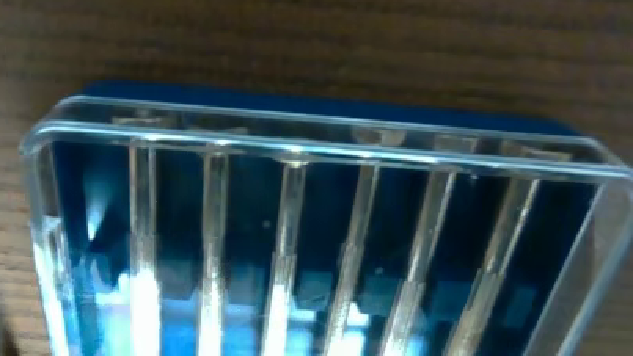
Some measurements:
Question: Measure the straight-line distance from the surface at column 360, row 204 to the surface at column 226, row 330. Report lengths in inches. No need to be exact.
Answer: Looks like 1 inch.

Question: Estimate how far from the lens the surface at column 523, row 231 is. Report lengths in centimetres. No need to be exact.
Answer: Close to 7 centimetres.

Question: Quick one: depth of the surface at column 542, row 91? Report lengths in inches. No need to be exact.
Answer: 3 inches or so.

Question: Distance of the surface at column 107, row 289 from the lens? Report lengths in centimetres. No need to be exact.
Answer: The camera is 7 centimetres from the surface at column 107, row 289.

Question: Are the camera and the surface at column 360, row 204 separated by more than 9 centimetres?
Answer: no

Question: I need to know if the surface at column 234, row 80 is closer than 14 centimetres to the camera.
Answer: yes

